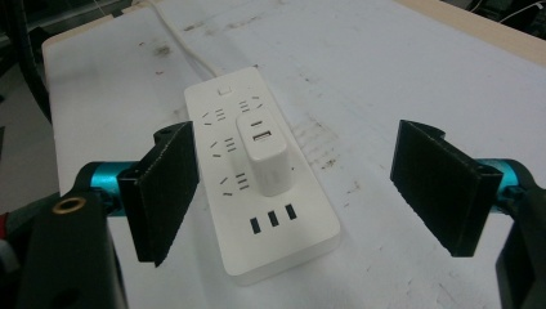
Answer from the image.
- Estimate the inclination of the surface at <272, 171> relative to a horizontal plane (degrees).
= 87
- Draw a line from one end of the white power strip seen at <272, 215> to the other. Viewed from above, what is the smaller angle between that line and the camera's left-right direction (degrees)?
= 71
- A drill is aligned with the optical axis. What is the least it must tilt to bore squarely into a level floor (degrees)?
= 38
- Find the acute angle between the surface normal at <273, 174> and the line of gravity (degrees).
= 86
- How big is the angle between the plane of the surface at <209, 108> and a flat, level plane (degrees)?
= 1
